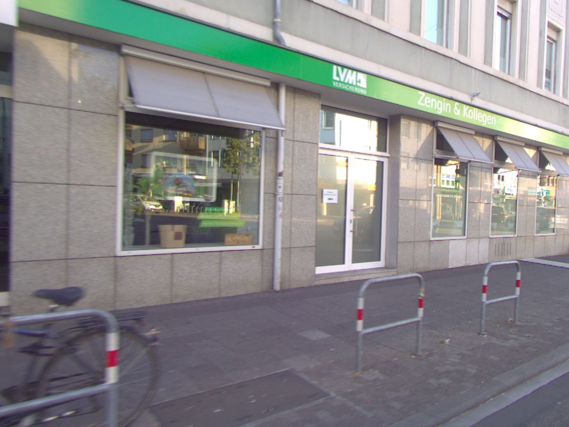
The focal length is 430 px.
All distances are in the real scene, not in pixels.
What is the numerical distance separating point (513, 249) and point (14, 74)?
37.7ft

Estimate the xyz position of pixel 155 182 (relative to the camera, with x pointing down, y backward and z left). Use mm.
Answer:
(-398, -6013, 1719)

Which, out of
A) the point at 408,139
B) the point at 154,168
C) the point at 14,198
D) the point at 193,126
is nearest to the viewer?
the point at 14,198

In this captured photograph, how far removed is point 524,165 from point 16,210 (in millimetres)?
10538

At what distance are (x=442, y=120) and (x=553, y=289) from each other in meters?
4.04

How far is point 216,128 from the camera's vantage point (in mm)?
8353

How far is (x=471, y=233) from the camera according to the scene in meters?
10.2

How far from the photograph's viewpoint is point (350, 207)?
838cm

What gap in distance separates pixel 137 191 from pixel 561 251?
1313 cm

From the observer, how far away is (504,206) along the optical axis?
38.1 feet

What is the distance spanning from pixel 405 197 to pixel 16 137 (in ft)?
21.7

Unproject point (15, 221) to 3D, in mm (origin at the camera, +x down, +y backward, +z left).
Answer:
(82, -5183, 3003)

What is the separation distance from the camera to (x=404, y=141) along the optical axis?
870cm

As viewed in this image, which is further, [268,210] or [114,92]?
[268,210]

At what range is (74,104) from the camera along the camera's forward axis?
545cm

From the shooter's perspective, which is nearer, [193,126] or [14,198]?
[14,198]

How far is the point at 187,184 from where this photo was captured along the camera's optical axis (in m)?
6.87

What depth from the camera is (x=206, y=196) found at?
679 cm

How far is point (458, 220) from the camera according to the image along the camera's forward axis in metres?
10.0

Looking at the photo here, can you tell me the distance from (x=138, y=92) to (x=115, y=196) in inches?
79.3

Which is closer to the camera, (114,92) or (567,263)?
(114,92)

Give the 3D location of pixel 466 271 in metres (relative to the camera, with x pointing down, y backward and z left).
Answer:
(1.23, -9.05, -3.99)

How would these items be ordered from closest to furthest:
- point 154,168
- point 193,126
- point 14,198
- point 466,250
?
point 14,198
point 154,168
point 193,126
point 466,250
